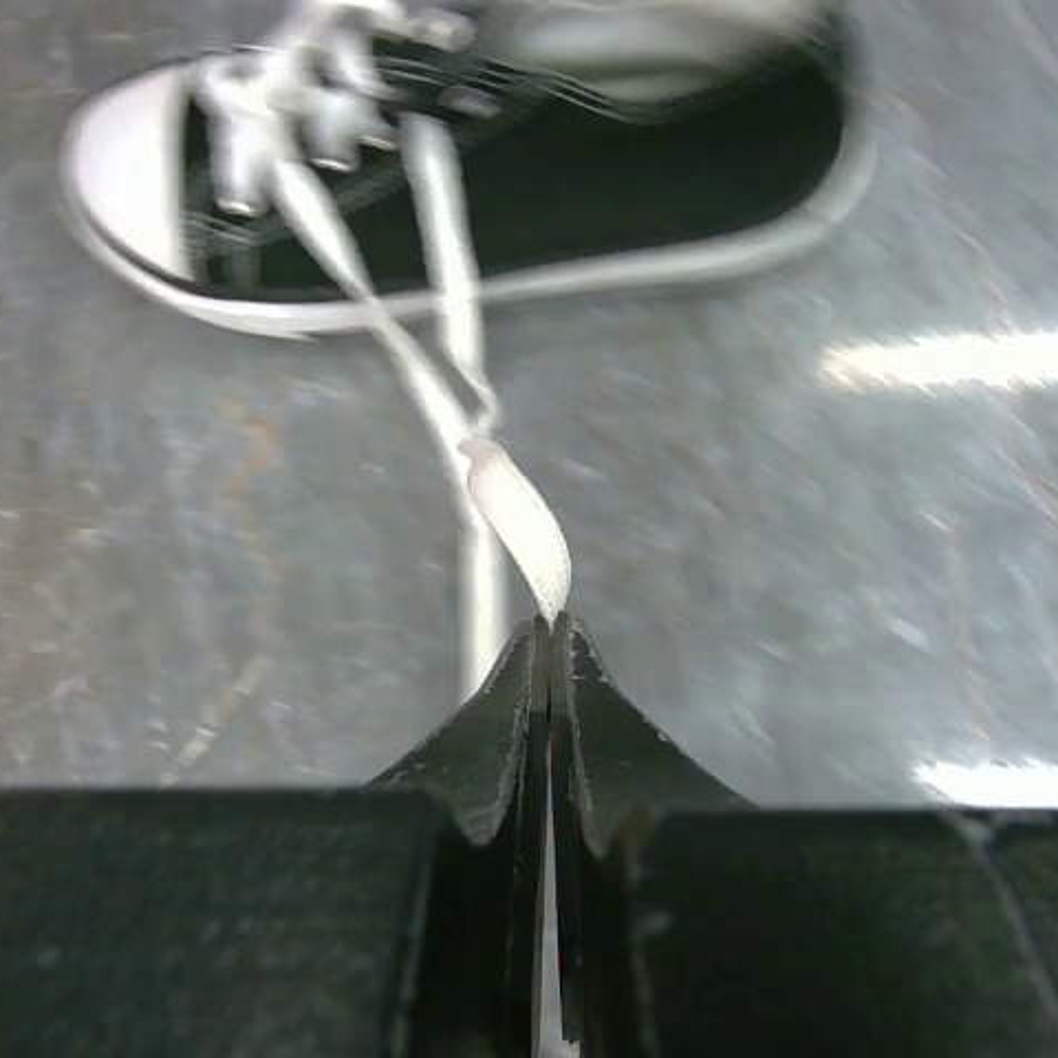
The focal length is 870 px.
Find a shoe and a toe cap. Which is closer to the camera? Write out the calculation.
Shoe: at (640, 144), depth: about 22.9 cm
Toe cap: at (120, 164), depth: about 27.3 cm
Compare the depths: 22.9 < 27.3
Answer: shoe
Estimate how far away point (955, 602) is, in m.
0.239
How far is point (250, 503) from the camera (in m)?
0.302
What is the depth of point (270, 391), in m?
0.303
